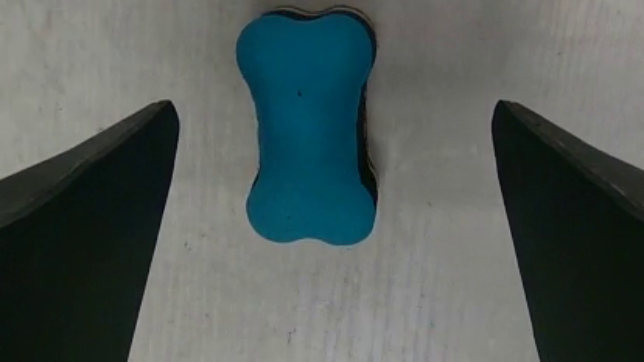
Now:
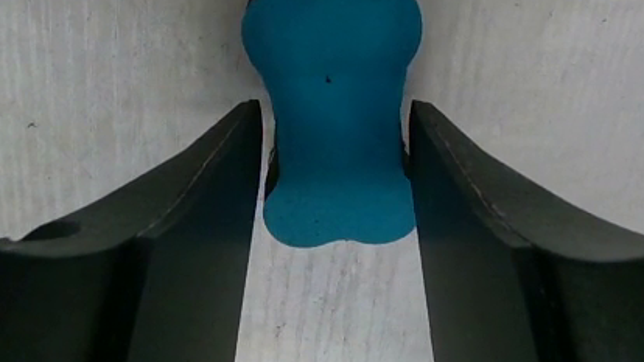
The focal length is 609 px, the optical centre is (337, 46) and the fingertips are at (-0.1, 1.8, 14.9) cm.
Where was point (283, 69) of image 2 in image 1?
[266, 84]
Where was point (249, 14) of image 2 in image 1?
[242, 37]
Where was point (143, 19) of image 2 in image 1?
[189, 45]
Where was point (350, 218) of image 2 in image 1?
[317, 217]
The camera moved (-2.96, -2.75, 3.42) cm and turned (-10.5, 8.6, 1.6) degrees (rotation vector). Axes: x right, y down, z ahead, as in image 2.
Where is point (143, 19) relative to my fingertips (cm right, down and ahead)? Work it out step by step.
Same point in image 1: (189, 45)
Lens distortion: small
Corrected for the turn = (189, 45) rotated by (10.5, -8.6, -1.6) degrees = (82, -65)
Disparity in y = -65 − 19 = -84 px
Pixels from centre = -65 − 46 = -111 px
Depth = (focal length × move down − pixels from centre × move ahead) / disparity = (609 × (-2.75) − (-111) × 3.42) / (-84) = (-1674.75 − (-379.62)) / (-84) = -1295.13 / (-84) = 15.4 cm
Right of the camera = (x − centre x) × depth / focal length = (143 − 337) × 15.4 / 609 = -4.9 cm
Down from the camera = (y − centre y) × depth / focal length = (19 − 46) × 15.4 / 609 = -0.7 cm
From the fingertips = (right, down, depth) − fingertips = (-4.9, -0.7, 15.4) − (-0.1, 1.8, 14.9) = (-4.8, -2.5, 0.5) cm
If I closed now, would that point be between the fingertips? no
